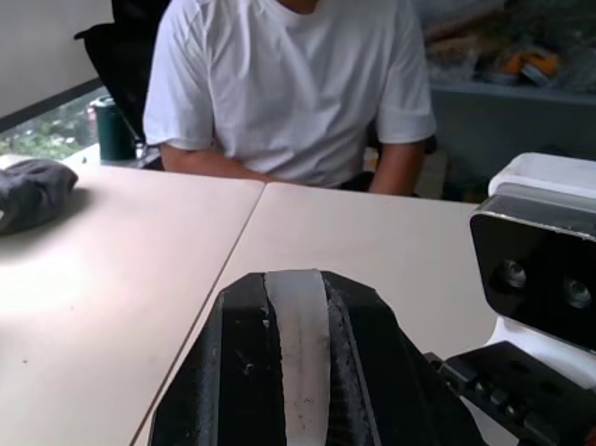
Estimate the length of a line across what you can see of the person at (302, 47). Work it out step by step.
Physical span ≈ 44.3 cm
Edge pixels: (157, 33), (426, 60)
Apparent span = sqrt((426 - 157)^2 + (60 - 33)^2) = 270 px
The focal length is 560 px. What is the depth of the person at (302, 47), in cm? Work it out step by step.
Depth = focal length * physical span / apparent span = 560 * 44.3 / 270 = 91.9 cm
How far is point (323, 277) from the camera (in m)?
0.091
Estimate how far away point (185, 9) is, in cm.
86.9
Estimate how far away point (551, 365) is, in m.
0.166
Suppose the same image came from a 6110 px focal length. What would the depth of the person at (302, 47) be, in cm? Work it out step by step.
Depth = focal length * physical span / apparent span = 6110 * 44.3 / 270 = 1002.5 cm
